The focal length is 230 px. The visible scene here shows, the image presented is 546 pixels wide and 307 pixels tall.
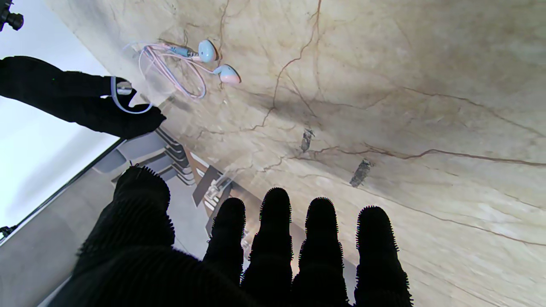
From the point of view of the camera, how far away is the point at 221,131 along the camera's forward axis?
0.377 meters

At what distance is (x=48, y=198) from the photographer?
2.654ft

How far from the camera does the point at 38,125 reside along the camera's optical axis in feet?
4.024

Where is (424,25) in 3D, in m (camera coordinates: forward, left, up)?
(0.086, -0.059, 0.051)

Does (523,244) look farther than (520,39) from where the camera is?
Yes

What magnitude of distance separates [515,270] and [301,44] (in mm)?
203

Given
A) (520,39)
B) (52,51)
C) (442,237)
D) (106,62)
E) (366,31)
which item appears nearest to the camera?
(520,39)

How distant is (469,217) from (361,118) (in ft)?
0.302

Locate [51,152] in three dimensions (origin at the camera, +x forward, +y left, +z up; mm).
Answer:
(1314, 1226, 50)

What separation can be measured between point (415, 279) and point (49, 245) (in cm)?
104.1

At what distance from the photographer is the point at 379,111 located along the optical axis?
0.130m

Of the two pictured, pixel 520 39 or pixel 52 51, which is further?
pixel 52 51

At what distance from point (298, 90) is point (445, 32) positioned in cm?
9.2

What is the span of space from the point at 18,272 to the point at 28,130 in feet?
2.764

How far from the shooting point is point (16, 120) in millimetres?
1162

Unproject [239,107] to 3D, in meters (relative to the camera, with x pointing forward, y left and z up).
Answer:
(0.256, 0.030, 0.059)

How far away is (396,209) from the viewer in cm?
19.5

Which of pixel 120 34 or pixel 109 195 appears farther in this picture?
pixel 109 195

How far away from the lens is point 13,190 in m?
1.268

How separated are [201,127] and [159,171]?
0.521 metres

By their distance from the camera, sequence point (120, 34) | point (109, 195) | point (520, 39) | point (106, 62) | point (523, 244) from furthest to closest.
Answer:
point (109, 195) > point (106, 62) > point (120, 34) > point (523, 244) > point (520, 39)

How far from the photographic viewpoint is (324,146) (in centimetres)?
19.9

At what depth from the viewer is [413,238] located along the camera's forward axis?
0.211 meters
